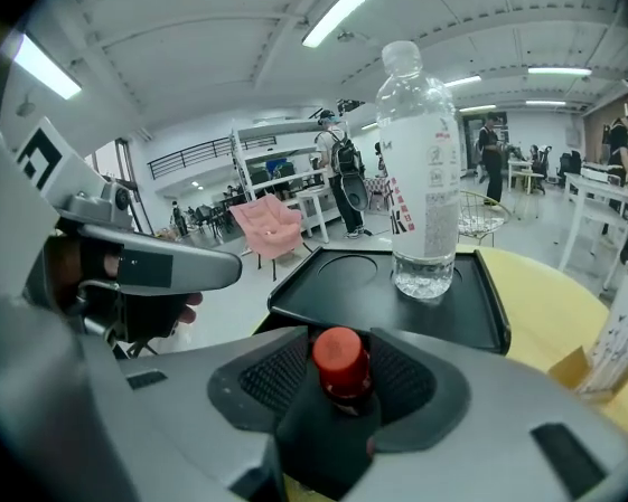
Input: What's the depth to pixel 236,132?
A. 1.36 m
B. 2.01 m
Output: B. 2.01 m
Input: What's the distance to pixel 404,185 from the camera position?
A. 0.12 m
B. 0.08 m
Output: A. 0.12 m
Input: Distance of pixel 268,248 from the lens?
A. 4.14 m
B. 9.02 m
C. 1.90 m
Output: C. 1.90 m
Input: From this vantage point, how far off is pixel 287,154?
A. 4.84 m
B. 2.68 m
Output: B. 2.68 m
Input: Find the distance between pixel 344,94 and pixel 404,185.
A. 17.33 m
B. 7.18 m
C. 11.15 m
D. 4.62 m
Output: D. 4.62 m
